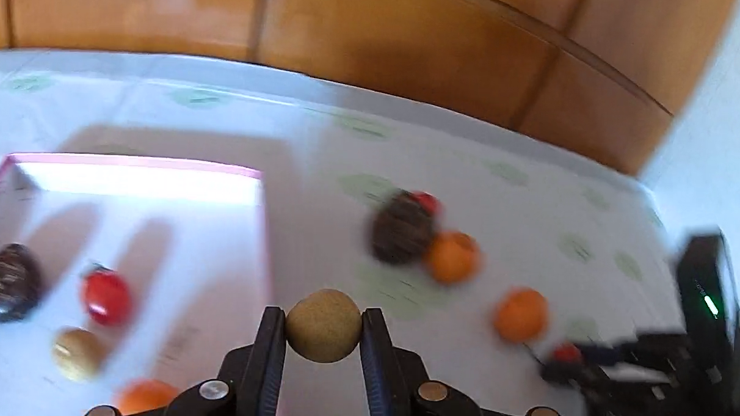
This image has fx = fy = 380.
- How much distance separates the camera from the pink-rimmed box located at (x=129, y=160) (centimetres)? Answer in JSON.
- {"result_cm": 22.4}
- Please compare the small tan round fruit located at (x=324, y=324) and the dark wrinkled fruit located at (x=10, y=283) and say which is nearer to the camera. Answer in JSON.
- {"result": "small tan round fruit"}
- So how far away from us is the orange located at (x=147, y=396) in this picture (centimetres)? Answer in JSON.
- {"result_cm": 13.3}
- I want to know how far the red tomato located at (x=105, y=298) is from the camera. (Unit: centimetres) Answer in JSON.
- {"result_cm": 16.3}
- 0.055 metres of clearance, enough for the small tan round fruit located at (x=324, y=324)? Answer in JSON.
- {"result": true}
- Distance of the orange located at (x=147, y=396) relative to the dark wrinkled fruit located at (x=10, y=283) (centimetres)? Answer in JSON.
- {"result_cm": 9.9}
